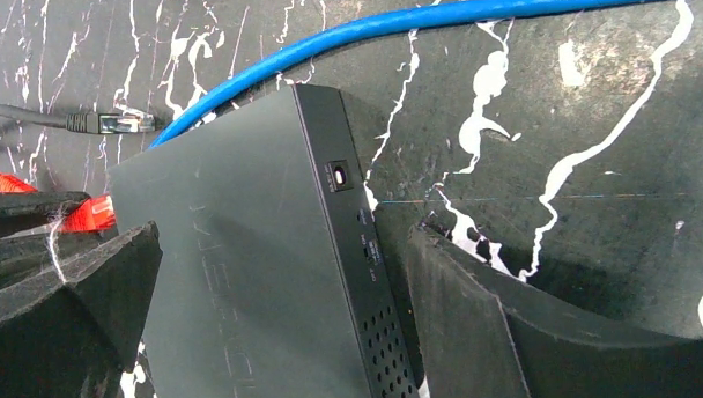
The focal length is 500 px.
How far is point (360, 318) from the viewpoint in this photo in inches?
5.65

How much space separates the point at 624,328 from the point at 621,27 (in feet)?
0.258

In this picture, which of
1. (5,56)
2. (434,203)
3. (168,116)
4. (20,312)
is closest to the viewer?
(20,312)

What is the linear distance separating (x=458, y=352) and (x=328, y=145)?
0.072 meters

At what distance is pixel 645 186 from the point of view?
0.413 feet

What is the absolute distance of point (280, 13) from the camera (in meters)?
0.172

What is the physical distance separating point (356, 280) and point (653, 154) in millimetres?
81

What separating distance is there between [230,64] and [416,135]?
80 mm

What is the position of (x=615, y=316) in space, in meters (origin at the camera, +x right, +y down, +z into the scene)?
(0.066, 0.029, 0.133)

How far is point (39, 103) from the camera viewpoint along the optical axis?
0.848 feet

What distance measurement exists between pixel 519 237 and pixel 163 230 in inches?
4.72

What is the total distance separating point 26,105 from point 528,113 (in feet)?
0.878

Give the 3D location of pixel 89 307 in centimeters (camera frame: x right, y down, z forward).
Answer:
(-5.3, 2.2, 9.7)

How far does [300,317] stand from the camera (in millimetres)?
150

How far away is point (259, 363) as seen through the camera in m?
0.161

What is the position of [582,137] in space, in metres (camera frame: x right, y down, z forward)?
(0.058, -0.016, 0.131)

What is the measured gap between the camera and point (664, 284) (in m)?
0.127

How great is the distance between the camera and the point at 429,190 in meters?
0.153

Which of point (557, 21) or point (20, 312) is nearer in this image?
point (20, 312)

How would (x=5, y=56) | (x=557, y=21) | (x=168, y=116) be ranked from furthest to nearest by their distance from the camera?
(x=5, y=56) → (x=168, y=116) → (x=557, y=21)

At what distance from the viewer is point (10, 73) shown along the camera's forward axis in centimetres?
27.0

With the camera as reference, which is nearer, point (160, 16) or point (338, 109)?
point (338, 109)

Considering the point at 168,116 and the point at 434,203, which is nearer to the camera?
the point at 434,203
